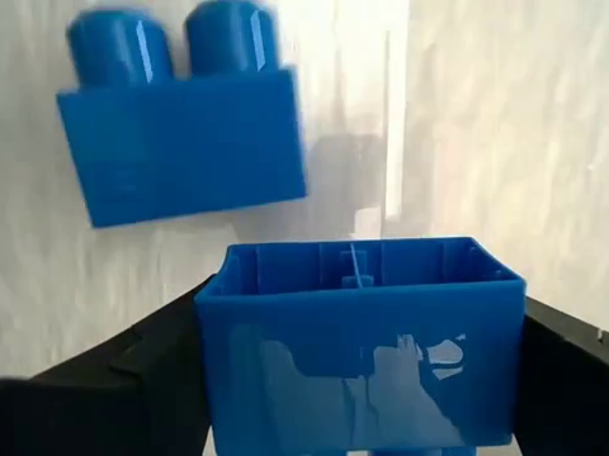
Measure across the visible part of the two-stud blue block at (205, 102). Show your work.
Physical size ~ 6.3 cm
Edge pixels: (64, 123), (294, 90)
Size in pixels = sqrt((294 - 64)**2 + (123 - 90)**2) = 232 px
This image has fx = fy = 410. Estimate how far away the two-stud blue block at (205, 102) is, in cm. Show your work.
Depth = focal length * physical size / size in pixels = 410 * 6.3 / 232 = 11.1 cm
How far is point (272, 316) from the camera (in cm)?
7.8
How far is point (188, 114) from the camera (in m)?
0.114
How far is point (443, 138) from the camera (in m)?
0.163
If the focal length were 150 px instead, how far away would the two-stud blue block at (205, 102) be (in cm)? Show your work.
Depth = focal length * physical size / size in pixels = 150 * 6.3 / 232 = 4.1 cm
